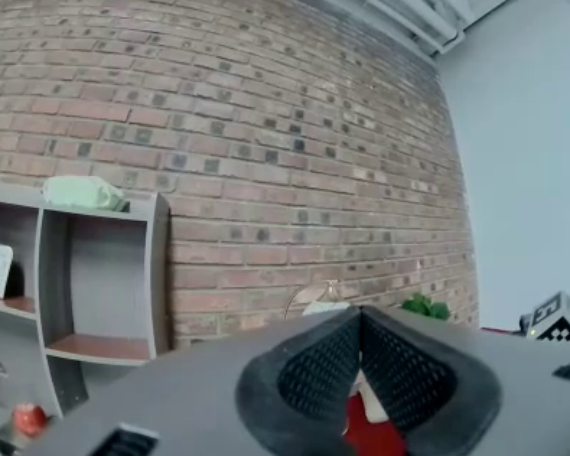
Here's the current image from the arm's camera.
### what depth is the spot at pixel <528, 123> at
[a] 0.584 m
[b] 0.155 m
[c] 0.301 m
a

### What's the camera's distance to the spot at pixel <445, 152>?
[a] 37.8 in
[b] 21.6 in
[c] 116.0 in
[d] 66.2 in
a

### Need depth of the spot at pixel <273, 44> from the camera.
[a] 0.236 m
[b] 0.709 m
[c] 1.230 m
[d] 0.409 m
b

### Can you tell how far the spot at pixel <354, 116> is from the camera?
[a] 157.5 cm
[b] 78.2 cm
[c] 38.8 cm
b

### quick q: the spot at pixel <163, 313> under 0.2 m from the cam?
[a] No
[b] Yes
a

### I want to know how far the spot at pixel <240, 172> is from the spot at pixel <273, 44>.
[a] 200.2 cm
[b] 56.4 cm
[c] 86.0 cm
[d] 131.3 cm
b

